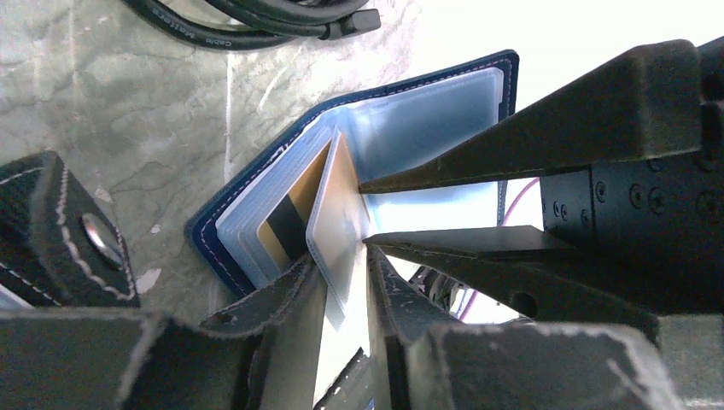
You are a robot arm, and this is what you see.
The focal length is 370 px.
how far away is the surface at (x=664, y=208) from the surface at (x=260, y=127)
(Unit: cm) 11.7
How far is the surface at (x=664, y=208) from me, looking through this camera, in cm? 8.3
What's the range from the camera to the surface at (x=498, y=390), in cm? 3.0
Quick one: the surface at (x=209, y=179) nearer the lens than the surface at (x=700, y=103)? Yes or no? no
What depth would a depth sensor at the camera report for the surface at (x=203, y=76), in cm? 10.5
